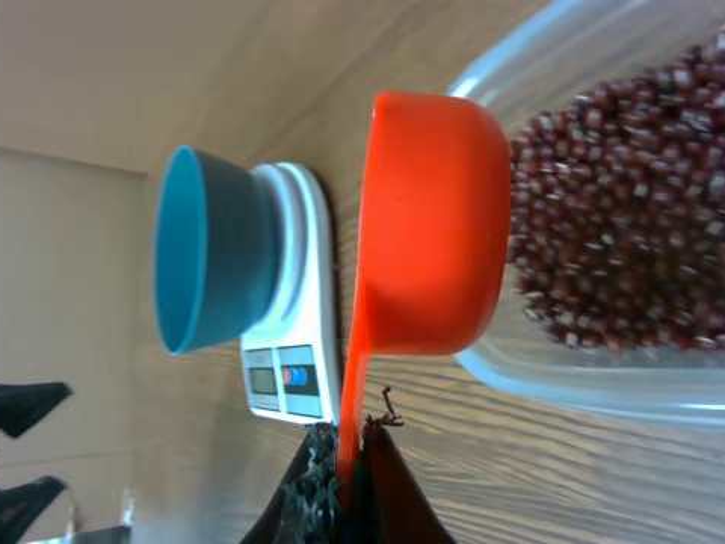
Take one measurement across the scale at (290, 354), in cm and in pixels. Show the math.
Actual size ≈ 20.8 cm
Opposite edges: (276, 164), (295, 421)
Apparent size = √((295 − 276)² + (421 − 164)²) = 258 px
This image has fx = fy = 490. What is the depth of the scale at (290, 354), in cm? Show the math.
Distance from the camera = focal length × actual size / apparent size = 490 × 20.8 / 258 = 39.5 cm
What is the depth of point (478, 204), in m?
0.094
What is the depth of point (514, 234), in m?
0.194
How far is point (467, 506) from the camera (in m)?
0.260
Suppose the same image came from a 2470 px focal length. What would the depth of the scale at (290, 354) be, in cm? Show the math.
Distance from the camera = focal length × actual size / apparent size = 2470 × 20.8 / 258 = 199.1 cm
